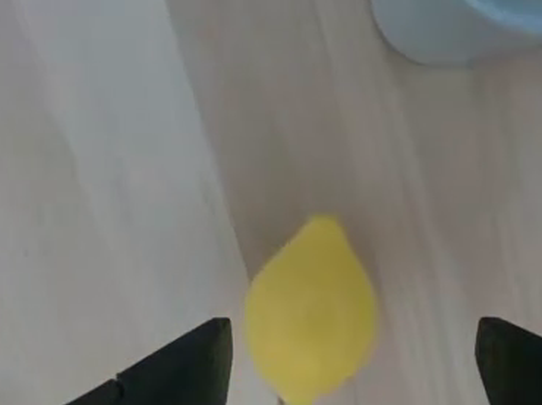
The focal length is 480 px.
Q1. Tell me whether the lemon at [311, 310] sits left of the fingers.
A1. Yes.

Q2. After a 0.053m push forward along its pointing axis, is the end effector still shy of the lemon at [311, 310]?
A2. No.

